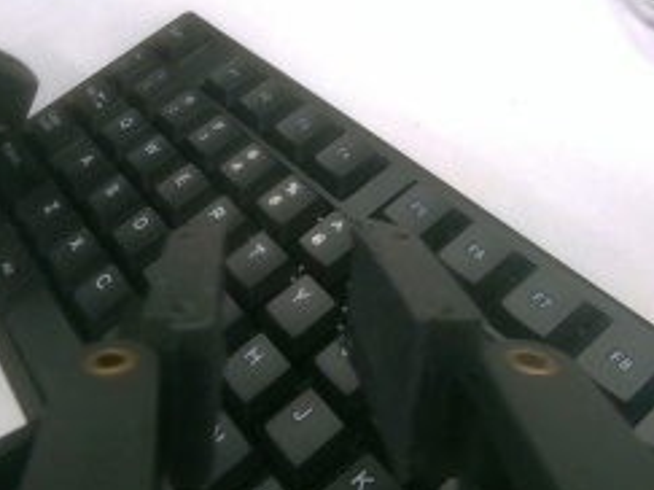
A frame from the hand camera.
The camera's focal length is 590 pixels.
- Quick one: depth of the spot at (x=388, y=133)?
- Estimated at 20.9 cm.
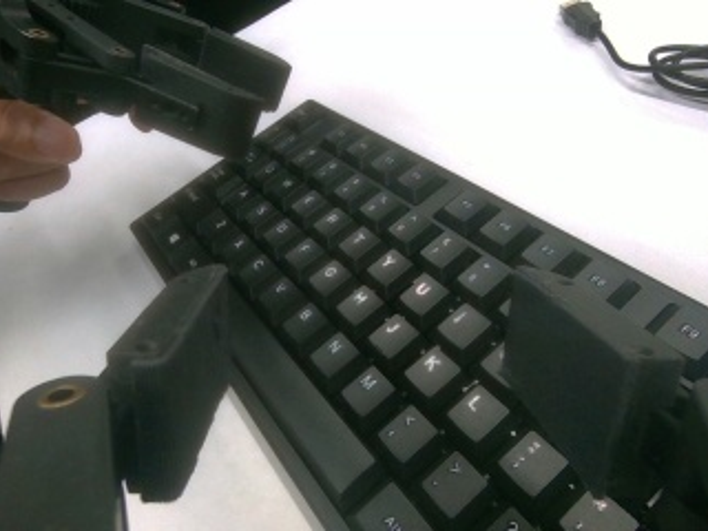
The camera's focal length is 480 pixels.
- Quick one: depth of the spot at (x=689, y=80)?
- Estimated at 23.5 cm.
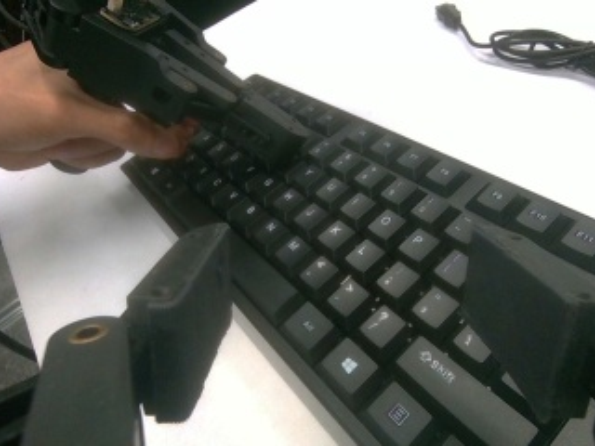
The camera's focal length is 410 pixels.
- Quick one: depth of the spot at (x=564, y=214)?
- Estimated at 16.2 cm.
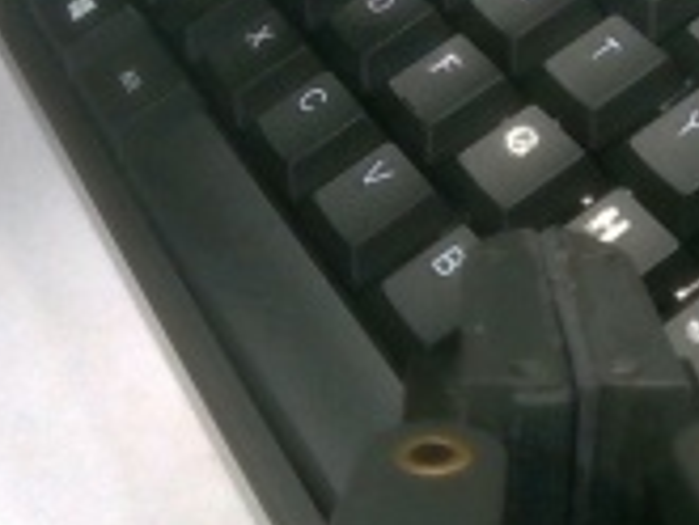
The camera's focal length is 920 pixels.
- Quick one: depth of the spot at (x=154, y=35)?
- Estimated at 16.4 cm.
